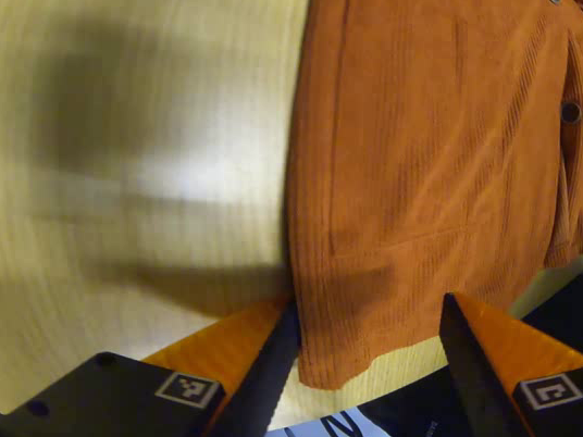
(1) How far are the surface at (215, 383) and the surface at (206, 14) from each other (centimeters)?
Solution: 12.7 cm or so.
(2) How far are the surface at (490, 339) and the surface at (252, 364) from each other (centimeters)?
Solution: 7.5 cm or so.
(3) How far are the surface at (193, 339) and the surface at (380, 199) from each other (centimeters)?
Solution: 9.8 cm or so.
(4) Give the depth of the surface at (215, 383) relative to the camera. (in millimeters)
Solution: The surface at (215, 383) sits about 82 mm away.
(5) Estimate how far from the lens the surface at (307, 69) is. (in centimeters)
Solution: Estimated at 11.7 cm.
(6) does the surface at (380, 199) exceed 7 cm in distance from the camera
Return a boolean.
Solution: true
